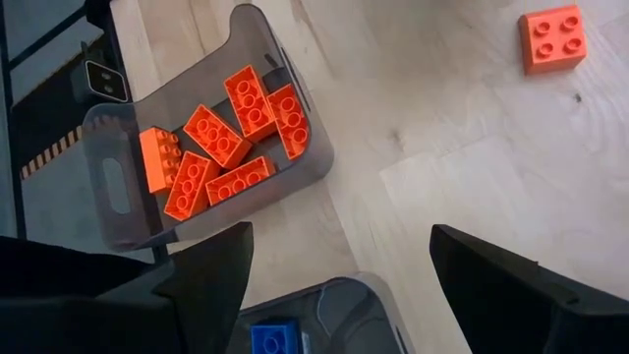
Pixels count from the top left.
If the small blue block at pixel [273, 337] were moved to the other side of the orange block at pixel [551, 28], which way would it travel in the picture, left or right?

right

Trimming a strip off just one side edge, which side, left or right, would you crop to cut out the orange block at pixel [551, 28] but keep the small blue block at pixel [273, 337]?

right

